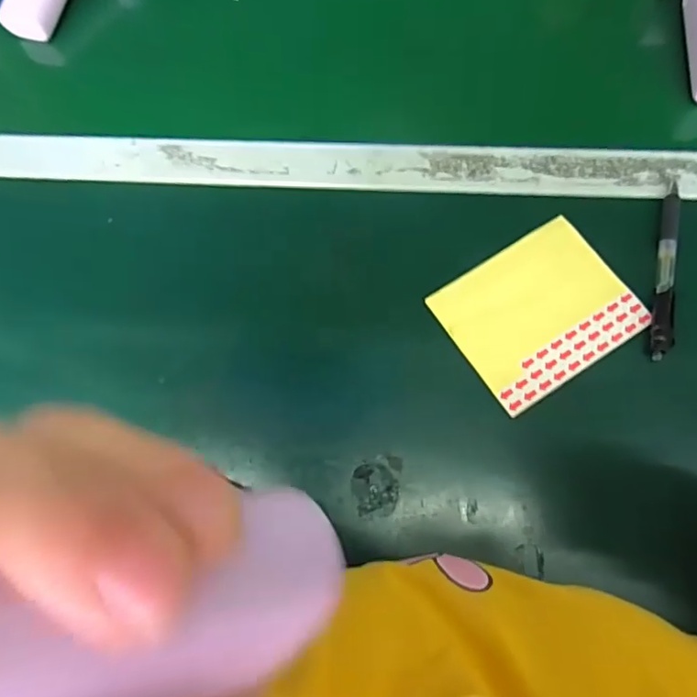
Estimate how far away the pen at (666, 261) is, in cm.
38.3
